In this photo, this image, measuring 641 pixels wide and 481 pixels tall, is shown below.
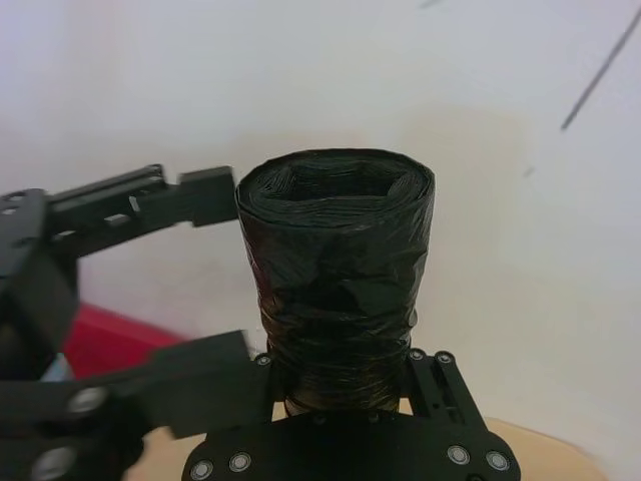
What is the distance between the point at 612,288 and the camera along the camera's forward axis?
219 mm

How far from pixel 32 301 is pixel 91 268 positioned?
0.292 meters

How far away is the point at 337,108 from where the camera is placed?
0.688 feet

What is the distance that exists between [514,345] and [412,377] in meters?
0.157

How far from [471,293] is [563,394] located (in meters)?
0.107

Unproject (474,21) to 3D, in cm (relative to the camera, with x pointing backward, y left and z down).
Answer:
(-16.9, -6.6, -9.5)

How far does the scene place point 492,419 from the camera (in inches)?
11.97

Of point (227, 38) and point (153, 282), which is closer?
point (227, 38)

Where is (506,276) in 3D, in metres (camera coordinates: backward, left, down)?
(-0.236, -0.111, 0.021)

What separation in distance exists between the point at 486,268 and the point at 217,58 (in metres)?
0.196

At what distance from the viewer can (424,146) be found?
0.207 metres

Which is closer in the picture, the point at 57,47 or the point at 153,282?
the point at 57,47

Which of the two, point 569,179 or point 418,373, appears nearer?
point 418,373

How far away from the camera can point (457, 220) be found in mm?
226

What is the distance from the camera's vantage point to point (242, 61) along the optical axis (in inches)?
8.28

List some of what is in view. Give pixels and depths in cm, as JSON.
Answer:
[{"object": "garbage bag", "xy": [340, 270], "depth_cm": 9.4}]

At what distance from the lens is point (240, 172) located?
250 mm

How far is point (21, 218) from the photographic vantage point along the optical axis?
111 millimetres
